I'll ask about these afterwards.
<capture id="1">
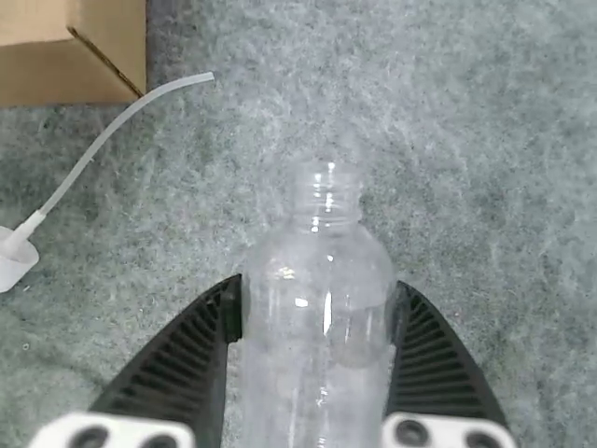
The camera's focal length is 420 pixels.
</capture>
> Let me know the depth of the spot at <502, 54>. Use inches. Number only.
7.0
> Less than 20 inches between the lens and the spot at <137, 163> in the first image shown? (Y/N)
Y.
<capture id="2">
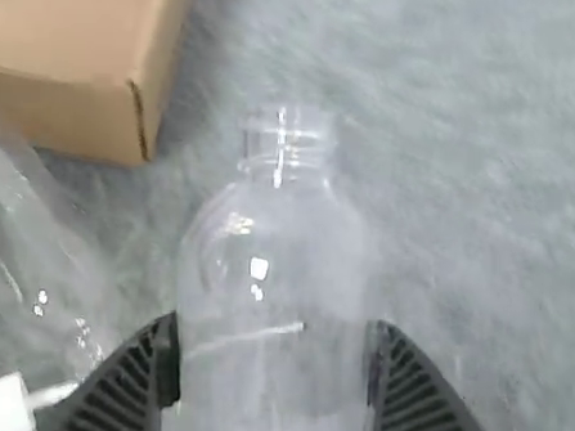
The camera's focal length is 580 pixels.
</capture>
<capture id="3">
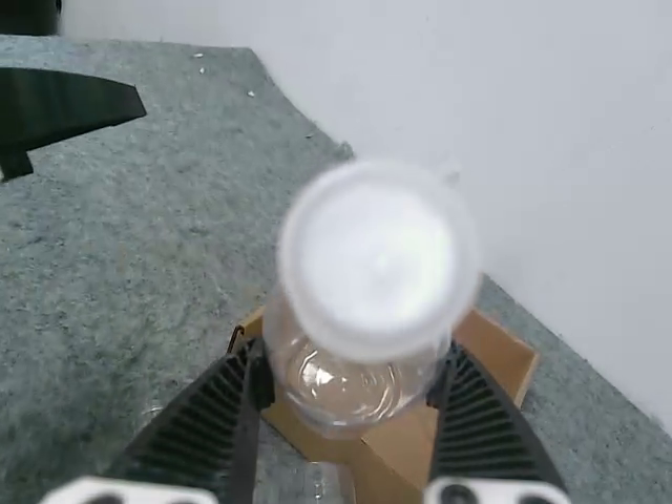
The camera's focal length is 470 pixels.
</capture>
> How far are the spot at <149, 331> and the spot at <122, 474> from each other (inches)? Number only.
9.3
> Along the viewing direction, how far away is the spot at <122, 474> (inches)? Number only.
3.0
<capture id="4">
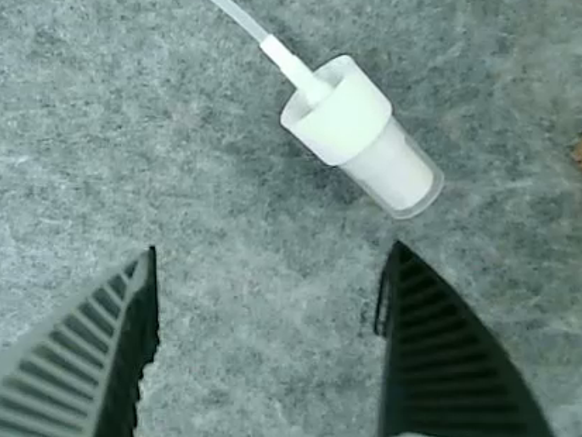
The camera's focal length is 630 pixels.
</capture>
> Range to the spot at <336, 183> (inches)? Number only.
6.7
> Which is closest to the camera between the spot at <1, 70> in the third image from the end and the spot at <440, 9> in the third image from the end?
spot at <1, 70> in the third image from the end
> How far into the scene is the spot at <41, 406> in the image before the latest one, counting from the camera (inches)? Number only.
9.5
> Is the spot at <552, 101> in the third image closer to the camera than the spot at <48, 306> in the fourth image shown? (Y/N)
N.
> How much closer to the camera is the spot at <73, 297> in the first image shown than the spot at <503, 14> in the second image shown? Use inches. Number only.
6.9
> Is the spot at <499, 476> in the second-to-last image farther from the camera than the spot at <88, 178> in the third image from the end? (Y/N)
N.
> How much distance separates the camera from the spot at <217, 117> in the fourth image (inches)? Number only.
6.3
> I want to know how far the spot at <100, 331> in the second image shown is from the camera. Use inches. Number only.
8.9
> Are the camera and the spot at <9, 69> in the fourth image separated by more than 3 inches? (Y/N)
Y.
